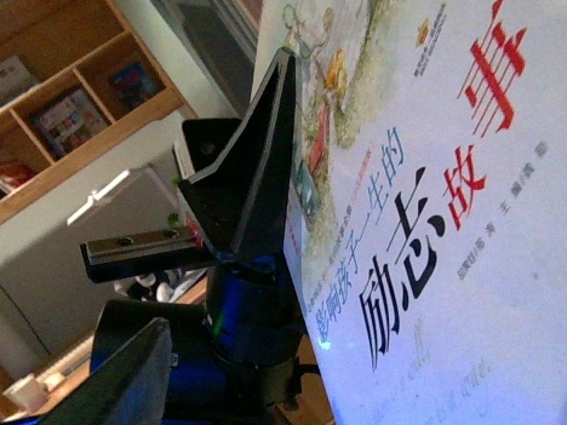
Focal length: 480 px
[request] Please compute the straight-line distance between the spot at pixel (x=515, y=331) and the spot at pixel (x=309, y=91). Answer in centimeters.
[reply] 12.2
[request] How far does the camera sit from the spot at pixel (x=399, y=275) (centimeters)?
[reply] 12.6
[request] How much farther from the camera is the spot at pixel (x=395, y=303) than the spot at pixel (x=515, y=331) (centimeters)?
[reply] 3.4
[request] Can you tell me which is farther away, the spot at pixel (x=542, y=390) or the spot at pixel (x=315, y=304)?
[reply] spot at pixel (x=315, y=304)
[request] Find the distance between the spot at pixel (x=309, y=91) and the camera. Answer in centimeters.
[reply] 18.7
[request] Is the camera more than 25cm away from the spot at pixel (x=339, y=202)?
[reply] No.
